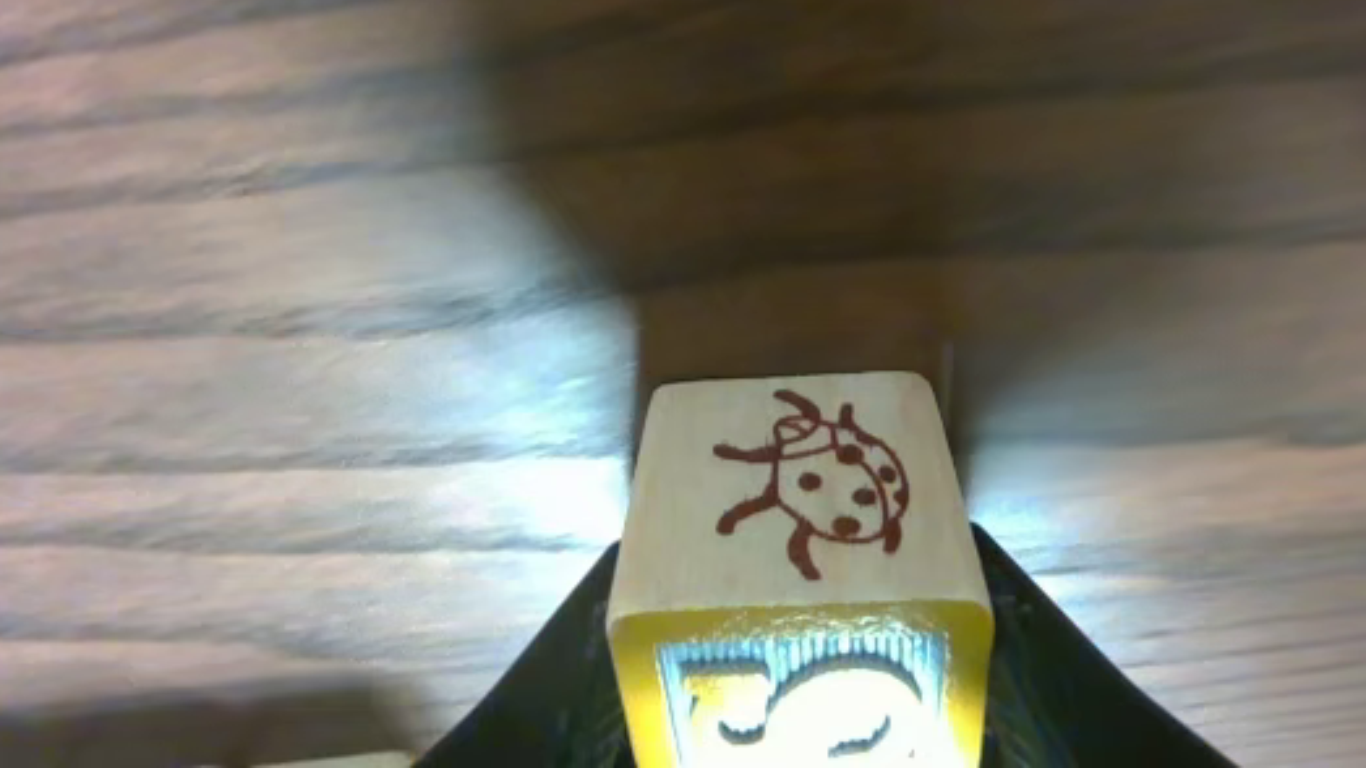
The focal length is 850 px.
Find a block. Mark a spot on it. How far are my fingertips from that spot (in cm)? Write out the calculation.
Where the fingertips would meet: at (776, 604), depth ~ 9.5 cm
Block: at (800, 625), depth ~ 7.1 cm
Ahead = object depth - fingertip depth = 7.1 - 9.5 = -2.4 cm
Right of the fingertips ~ 0.2 cm
Down from the fingertips ~ -0.7 cm
Distance = sqrt(ahead**2 + right**2 + down**2) = sqrt((-2.4)**2 + 0.2**2 + (-0.7)**2) = 2.5 cm
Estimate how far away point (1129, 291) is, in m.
0.085
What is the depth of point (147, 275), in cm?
8.6
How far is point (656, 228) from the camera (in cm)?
8.2
